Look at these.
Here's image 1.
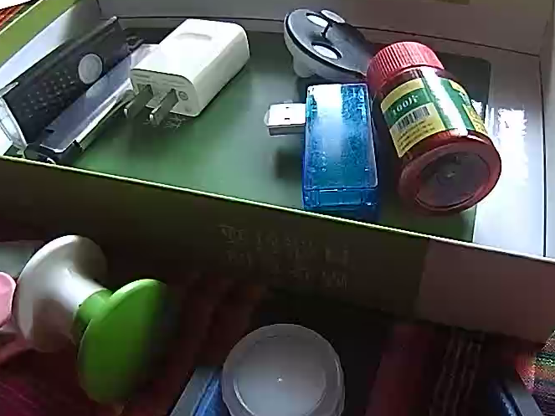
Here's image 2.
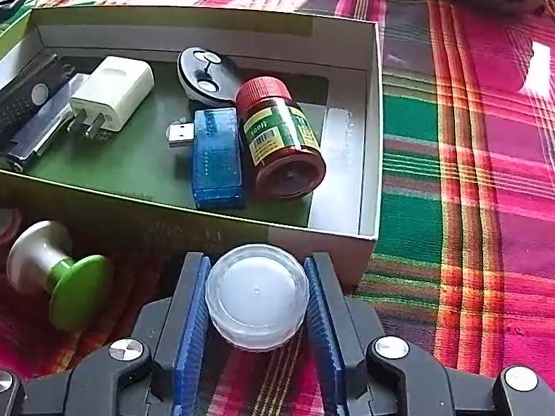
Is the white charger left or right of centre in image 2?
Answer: left
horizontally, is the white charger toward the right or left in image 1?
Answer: left
